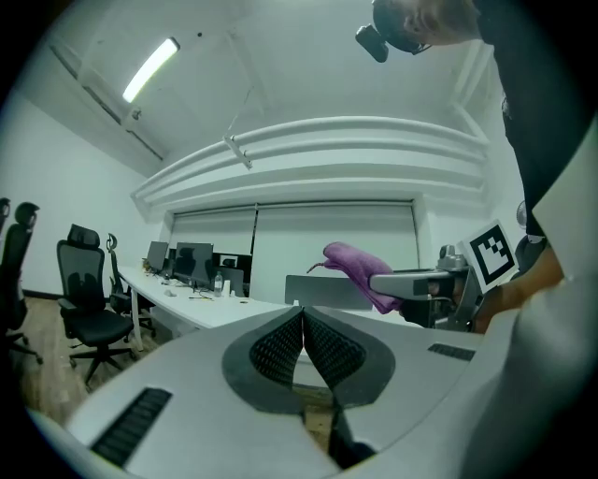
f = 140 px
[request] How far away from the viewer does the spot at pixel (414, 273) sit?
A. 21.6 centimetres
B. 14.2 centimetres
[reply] B. 14.2 centimetres
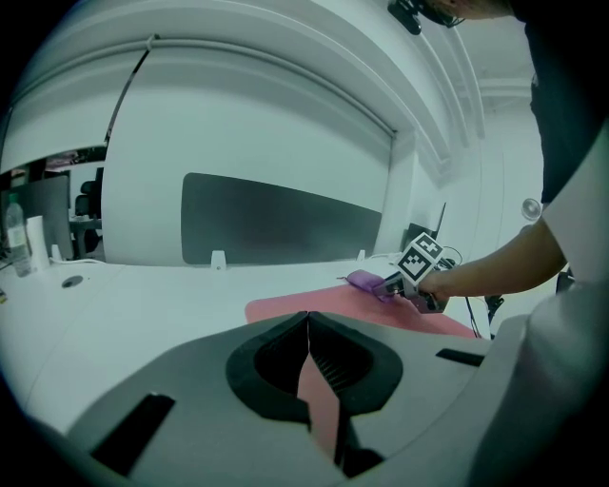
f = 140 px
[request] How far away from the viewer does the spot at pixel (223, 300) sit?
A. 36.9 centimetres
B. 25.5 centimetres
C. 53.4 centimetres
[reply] B. 25.5 centimetres
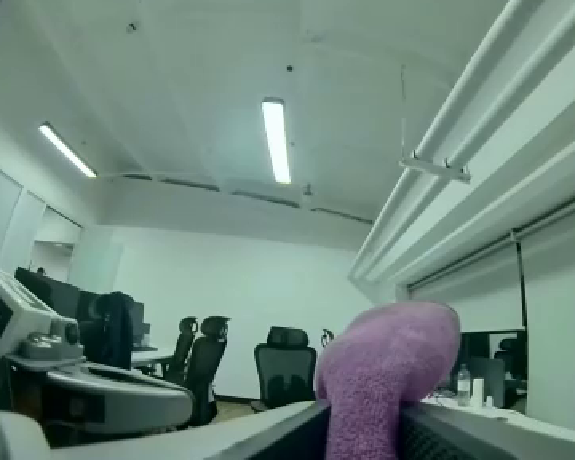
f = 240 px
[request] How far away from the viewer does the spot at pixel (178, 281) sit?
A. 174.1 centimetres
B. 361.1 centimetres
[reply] B. 361.1 centimetres
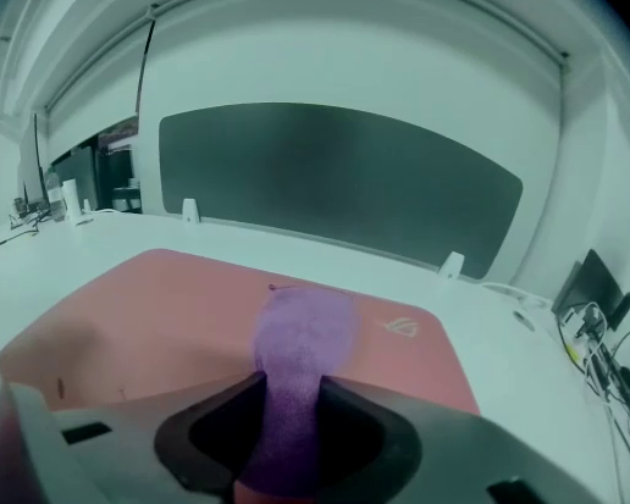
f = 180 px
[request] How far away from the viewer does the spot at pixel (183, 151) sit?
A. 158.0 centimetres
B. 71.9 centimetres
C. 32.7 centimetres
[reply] C. 32.7 centimetres
